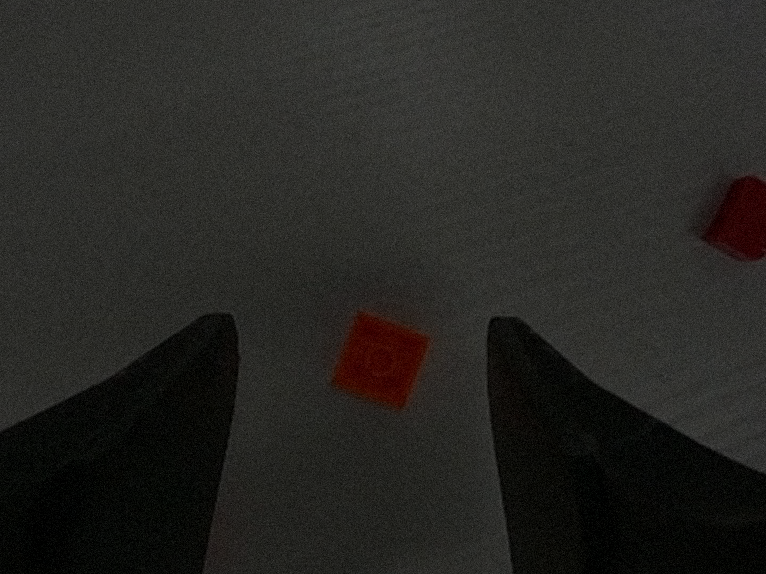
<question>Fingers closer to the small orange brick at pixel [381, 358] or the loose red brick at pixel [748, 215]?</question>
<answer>small orange brick</answer>
